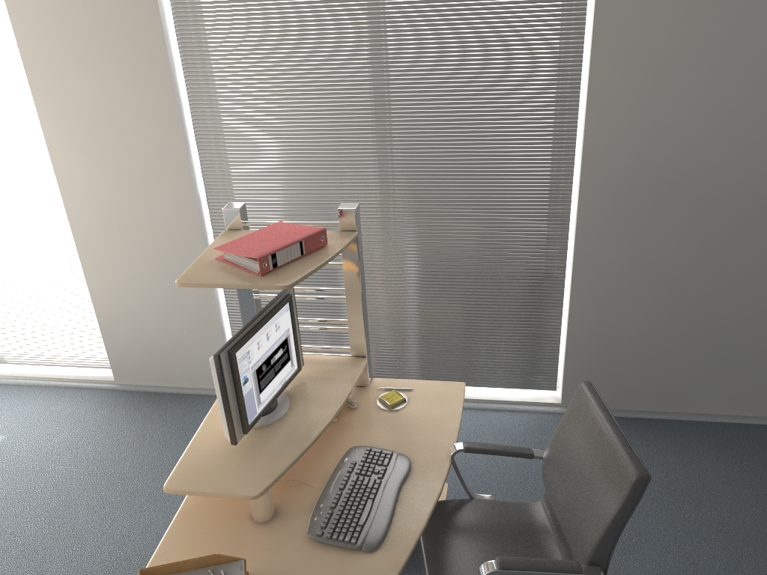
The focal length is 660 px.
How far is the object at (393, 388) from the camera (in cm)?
289.5
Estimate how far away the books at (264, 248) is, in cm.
243.1
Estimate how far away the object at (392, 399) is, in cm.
281.8
